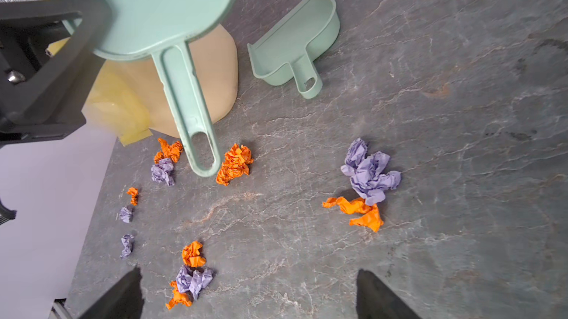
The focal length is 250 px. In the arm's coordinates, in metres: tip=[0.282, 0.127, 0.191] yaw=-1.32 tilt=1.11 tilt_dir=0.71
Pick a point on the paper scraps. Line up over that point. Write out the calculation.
Paper scraps: at (369, 176)
Spot straight below the gripper: (383, 280)
Error right in the image ≈ 0.014 m, after correcting for the viewing angle (in raw pixels, the point is left of the landing spot)
Error up in the image ≈ 0.079 m
Image right, in the arm's axes = (cos(yaw), sin(yaw)) = (cos(-1.32), sin(-1.32)) = (0.248, -0.969)
Image up, in the arm's axes = (-sin(yaw), cos(yaw)) = (0.969, 0.248)
Move = error right × image right + error up × image up = 0.014 × (0.248, -0.969) + 0.079 × (0.969, 0.248) = (0.080, 0.006) m
Goal = tip + move = (0.282, 0.127) + (0.080, 0.006) = (0.362, 0.133) m
Length of the move = √(0.080² + 0.006²) = 0.080 m
Already lined up (within 0.02 m)? 0.080 ≥ 0.02, so no
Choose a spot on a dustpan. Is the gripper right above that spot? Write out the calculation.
Dustpan: at (296, 45)
Spot straight below the gripper: (383, 280)
Error right in the image ≈ -0.051 m
Error up in the image ≈ 0.294 m
Image right, in the arm's axes = (cos(yaw), sin(yaw)) = (cos(-1.32), sin(-1.32)) = (0.248, -0.969)
Image up, in the arm's axes = (-sin(yaw), cos(yaw)) = (0.969, 0.248)
Move = error right × image right + error up × image up = -0.051 × (0.248, -0.969) + 0.294 × (0.969, 0.248) = (0.272, 0.122) m
Goal = tip + move = (0.282, 0.127) + (0.272, 0.122) = (0.554, 0.249) m
Length of the move = √(0.272² + 0.122²) = 0.298 m
Lined up (within 0.02 m)? 0.298 ≥ 0.02, so no
